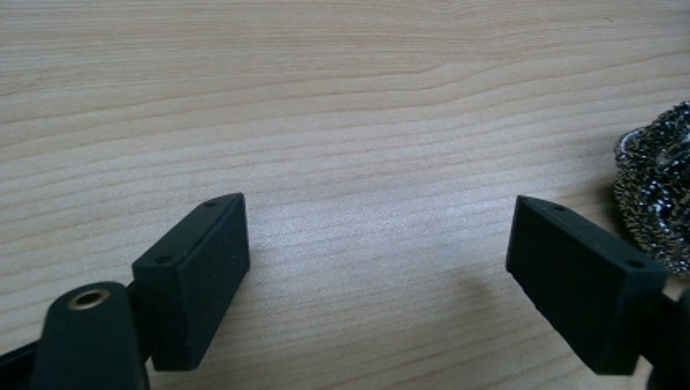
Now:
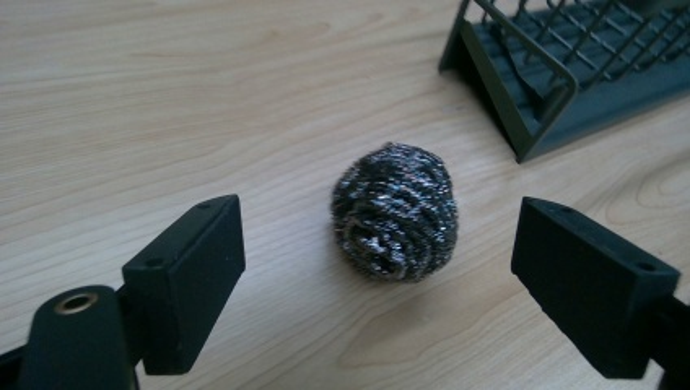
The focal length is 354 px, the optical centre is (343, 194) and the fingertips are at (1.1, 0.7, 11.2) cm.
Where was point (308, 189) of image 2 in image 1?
[552, 138]
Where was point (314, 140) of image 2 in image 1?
[553, 81]
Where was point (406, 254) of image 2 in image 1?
out of view
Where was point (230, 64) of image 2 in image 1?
out of view
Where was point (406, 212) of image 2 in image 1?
out of view
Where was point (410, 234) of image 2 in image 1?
out of view
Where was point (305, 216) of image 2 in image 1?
[553, 172]
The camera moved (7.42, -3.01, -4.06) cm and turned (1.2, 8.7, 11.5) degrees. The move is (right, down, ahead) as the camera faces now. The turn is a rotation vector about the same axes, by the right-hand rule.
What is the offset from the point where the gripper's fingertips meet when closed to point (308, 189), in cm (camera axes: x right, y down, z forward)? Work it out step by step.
Same point in image 1: (552, 138)
Lens distortion: small
Corrected for the turn = (552, 138) rotated by (-1.2, -8.7, -11.5) degrees = (472, 117)
Shift in x = 472 - 308 = 164 px
Pixels from centre = 472 - 343 = 129 px
Depth = (focal length · move right - pixels from centre · move ahead) / shift = (354 · 7.42 - 129 · (-4.06)) / 164 = (2626.68 - (-523.74)) / 164 = 3150.42 / 164 = 19.2 cm
Right of the camera = (x - centre x) · depth / focal length = (308 - 343) · 19.2 / 354 = -1.9 cm
Down from the camera = (y - centre y) · depth / focal length = (189 - 194) · 19.2 / 354 = -0.3 cm
From the fingertips = (right, down, depth) - fingertips = (-1.9, -0.3, 19.2) - (1.1, 0.7, 11.2) = (-3.0, -1.0, 8.0) cm
Is that point where the fingertips would close? no
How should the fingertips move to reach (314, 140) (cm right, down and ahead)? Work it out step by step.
Same point in image 1: (553, 81)
Lens distortion: small
Corrected for the turn = (553, 81) rotated by (-1.2, -8.7, -11.5) degrees = (462, 65)
Shift in x = 462 - 314 = 148 px
Pixels from centre = 462 - 343 = 119 px
Depth = (focal length · move right - pixels from centre · move ahead) / shift = (354 · 7.42 - 119 · (-4.06)) / 148 = (2626.68 - (-483.14)) / 148 = 3109.82 / 148 = 21.0 cm
Right of the camera = (x - centre x) · depth / focal length = (314 - 343) · 21.0 / 354 = -1.7 cm
Down from the camera = (y - centre y) · depth / focal length = (140 - 194) · 21.0 / 354 = -3.2 cm
From the fingertips = (right, down, depth) - fingertips = (-1.7, -3.2, 21.0) - (1.1, 0.7, 11.2) = (-2.8, -3.9, 9.8) cm
Is that point where the fingertips would close? no
